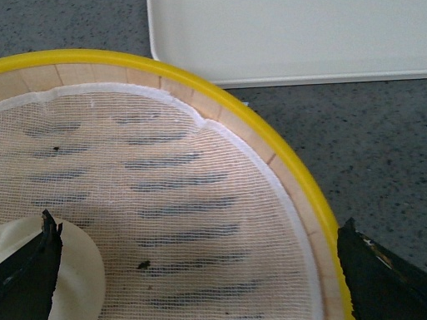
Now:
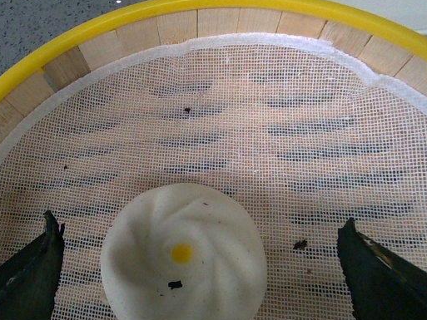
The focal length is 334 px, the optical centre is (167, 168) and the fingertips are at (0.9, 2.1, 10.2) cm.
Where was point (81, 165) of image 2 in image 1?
out of view
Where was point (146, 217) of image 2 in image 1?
out of view
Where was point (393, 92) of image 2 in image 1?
[219, 133]
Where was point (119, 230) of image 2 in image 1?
out of view
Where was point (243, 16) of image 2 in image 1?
[96, 69]
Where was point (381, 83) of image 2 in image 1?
[209, 125]
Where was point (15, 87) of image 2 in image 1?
out of view
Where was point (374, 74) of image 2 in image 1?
[202, 118]
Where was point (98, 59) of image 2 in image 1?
out of view
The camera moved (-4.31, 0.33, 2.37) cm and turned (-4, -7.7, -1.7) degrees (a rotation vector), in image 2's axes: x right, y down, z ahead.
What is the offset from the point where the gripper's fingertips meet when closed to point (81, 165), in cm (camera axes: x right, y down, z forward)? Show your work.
Match in image 1: out of view, so can't triangulate
Estimated depth: about 14.9 cm
Right of the camera = (x - centre x) * depth / focal length = (81 - 167) * 14.9 / 334 = -3.8 cm
Down from the camera = (y - centre y) * depth / focal length = (165 - 168) * 14.9 / 334 = -0.1 cm
Offset = (right, down, depth) - fingertips = (-3.8, -0.1, 14.9) - (0.9, 2.1, 10.2) = (-4.7, -2.2, 4.7) cm
Would closing now pinch that exact spot? no
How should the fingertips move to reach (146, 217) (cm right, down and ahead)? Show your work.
Match in image 1: out of view, so can't triangulate
Estimated depth: about 11.1 cm
Right of the camera = (x - centre x) * depth / focal length = (146 - 167) * 11.1 / 334 = -0.7 cm
Down from the camera = (y - centre y) * depth / focal length = (217 - 168) * 11.1 / 334 = 1.6 cm
Offset = (right, down, depth) - fingertips = (-0.7, 1.6, 11.1) - (0.9, 2.1, 10.2) = (-1.6, -0.5, 0.9) cm
Would closing now pinch that exact spot? maybe
